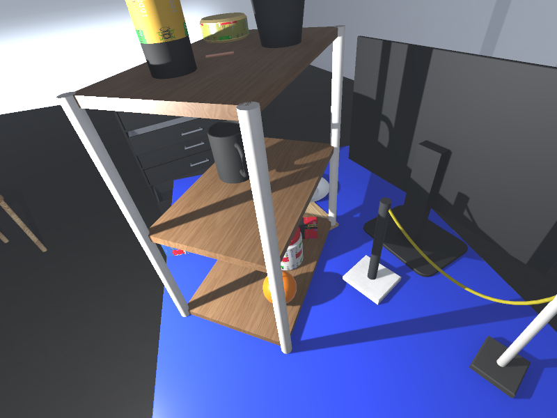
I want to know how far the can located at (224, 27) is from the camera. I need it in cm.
49.8 cm

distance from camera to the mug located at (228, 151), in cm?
55.6 cm

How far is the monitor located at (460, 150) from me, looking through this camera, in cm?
56.9 cm

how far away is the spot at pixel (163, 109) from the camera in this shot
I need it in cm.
31.3 cm

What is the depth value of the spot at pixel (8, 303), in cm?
168.0 cm

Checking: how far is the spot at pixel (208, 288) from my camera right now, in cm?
70.0 cm

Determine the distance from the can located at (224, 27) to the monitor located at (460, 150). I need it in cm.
49.2 cm

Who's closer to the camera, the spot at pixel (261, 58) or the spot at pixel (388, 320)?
the spot at pixel (261, 58)

